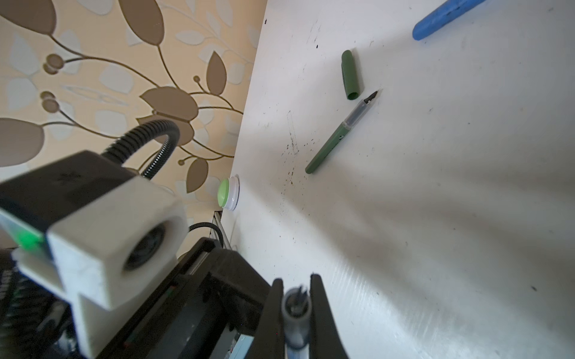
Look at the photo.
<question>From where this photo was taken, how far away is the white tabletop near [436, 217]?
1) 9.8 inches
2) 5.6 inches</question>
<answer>2)</answer>
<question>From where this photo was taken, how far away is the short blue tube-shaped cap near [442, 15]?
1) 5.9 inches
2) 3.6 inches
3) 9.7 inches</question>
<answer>1)</answer>
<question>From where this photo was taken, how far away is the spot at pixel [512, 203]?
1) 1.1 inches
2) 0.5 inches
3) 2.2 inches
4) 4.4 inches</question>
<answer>4)</answer>
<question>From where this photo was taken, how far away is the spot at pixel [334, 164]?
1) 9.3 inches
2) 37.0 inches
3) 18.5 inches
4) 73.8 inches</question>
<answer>1)</answer>
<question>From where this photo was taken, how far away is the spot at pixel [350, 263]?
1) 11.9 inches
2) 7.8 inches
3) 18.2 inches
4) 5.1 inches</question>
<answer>2)</answer>
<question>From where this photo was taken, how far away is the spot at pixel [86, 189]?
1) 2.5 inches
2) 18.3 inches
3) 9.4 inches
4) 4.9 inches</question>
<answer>1)</answer>
